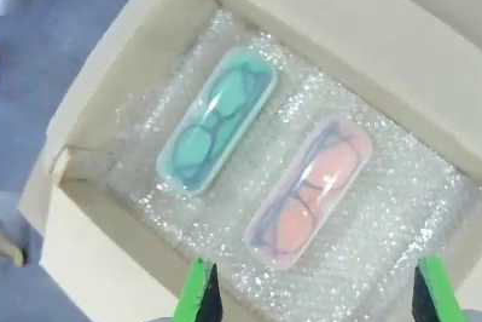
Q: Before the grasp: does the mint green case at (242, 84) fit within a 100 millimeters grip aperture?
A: yes
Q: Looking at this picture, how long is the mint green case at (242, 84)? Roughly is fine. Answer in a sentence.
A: Tip to tip, the mint green case at (242, 84) measures about 162 millimeters.
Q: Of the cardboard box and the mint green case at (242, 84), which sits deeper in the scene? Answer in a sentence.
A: Comparing the mint green case at (242, 84) and the cardboard box, the more distant object is the mint green case.
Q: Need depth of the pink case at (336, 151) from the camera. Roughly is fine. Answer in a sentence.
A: The distance between the lens and the pink case at (336, 151) is 448 millimeters.
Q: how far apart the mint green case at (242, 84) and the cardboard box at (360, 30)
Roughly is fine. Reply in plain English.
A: Straight-line distance, the mint green case at (242, 84) to the cardboard box at (360, 30): 136 millimeters.
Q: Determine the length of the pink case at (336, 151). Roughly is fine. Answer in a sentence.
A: Taking its longest dimension, the pink case at (336, 151) measures about 170 millimeters.
